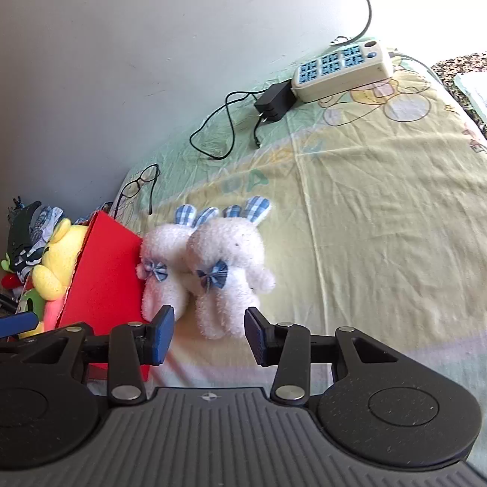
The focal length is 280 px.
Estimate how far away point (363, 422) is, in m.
0.04
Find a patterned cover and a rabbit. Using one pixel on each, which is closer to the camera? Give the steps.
Patterned cover: at (385, 230), depth ≈ 21.4 cm
Rabbit: at (224, 251), depth ≈ 25.2 cm
Depths: 21.4 < 25.2
Answer: patterned cover
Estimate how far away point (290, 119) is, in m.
0.40
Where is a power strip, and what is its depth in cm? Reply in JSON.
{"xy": [364, 63], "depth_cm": 29.3}
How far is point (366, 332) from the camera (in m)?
0.18
